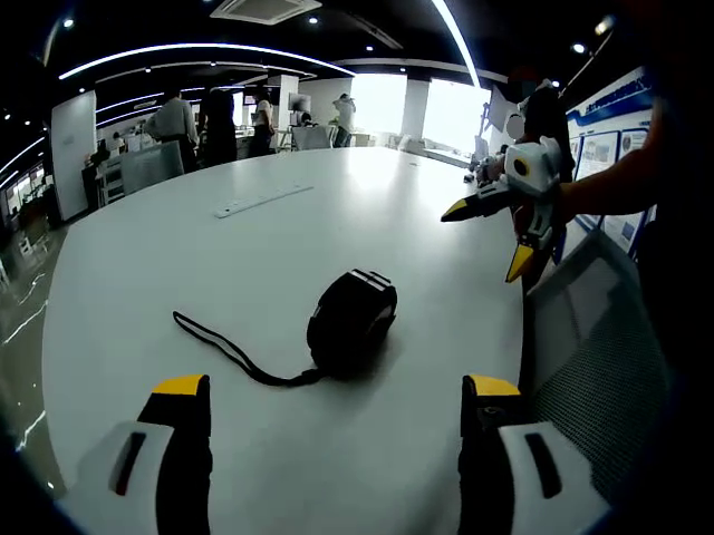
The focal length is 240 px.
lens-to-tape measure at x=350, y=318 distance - 17.2 centimetres
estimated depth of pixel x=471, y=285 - 33.7 centimetres
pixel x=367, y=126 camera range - 557.4 centimetres
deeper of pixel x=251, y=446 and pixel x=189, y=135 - pixel x=189, y=135
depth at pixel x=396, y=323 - 26.1 centimetres
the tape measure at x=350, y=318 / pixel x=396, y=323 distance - 10.7 centimetres
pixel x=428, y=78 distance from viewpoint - 410.6 centimetres
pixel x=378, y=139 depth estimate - 538.0 centimetres
